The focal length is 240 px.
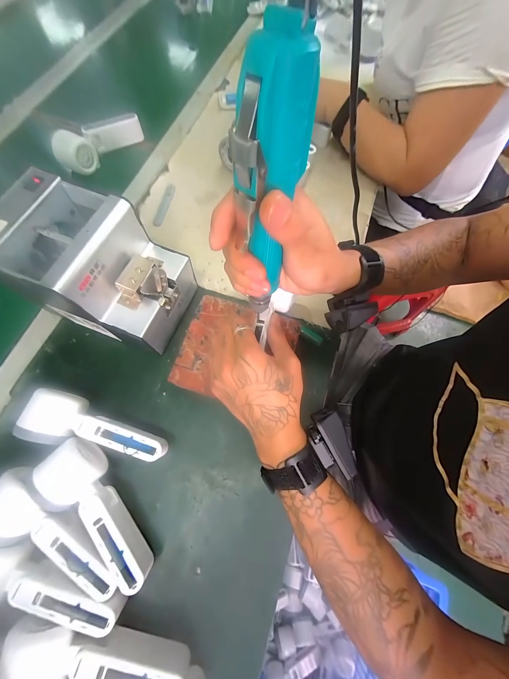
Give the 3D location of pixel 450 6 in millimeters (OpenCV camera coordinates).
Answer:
(257, -436, 321)

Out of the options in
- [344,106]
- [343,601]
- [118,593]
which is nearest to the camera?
[343,601]

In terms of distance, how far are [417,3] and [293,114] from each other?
0.523 m

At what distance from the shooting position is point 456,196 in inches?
20.76

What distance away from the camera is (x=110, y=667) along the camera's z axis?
0.216 metres

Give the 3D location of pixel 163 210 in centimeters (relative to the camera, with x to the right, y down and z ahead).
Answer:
(-16.4, -23.3, 44.1)

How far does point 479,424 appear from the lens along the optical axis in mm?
222

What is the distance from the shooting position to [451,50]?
1.076 ft

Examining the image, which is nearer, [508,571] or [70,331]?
[508,571]

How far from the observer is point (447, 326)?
1.141 meters

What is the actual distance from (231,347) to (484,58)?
496mm

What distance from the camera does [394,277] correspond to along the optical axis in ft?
0.936

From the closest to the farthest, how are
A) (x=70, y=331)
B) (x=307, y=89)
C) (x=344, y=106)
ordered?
(x=307, y=89), (x=70, y=331), (x=344, y=106)

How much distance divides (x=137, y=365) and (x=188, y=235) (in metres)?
0.238

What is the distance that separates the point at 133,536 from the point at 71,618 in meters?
0.072

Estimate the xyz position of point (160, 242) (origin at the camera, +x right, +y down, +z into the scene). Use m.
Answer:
(-0.159, -0.164, 0.413)

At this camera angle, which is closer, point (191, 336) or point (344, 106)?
point (191, 336)

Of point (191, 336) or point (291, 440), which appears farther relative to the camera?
point (191, 336)

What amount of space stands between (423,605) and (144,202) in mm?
626

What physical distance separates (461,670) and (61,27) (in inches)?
96.37

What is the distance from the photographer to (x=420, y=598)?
0.218 metres

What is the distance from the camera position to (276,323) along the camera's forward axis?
0.290 metres

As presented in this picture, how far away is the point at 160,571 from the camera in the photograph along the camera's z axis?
269 millimetres
